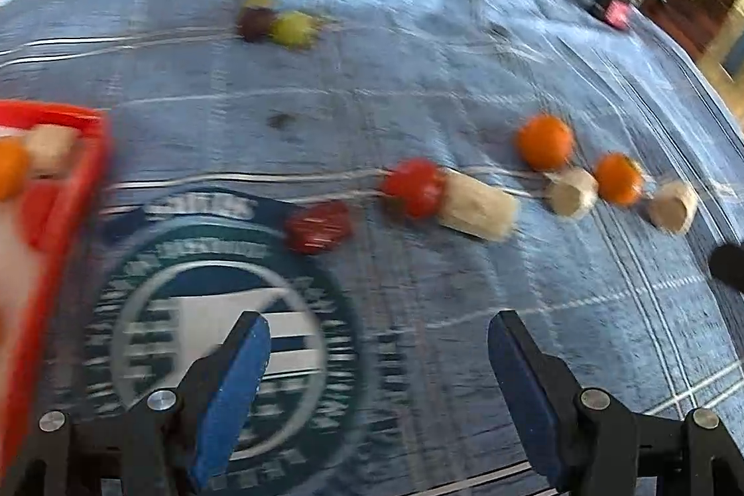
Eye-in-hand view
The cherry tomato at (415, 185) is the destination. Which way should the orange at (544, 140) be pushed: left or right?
left
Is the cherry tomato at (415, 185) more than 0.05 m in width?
nope
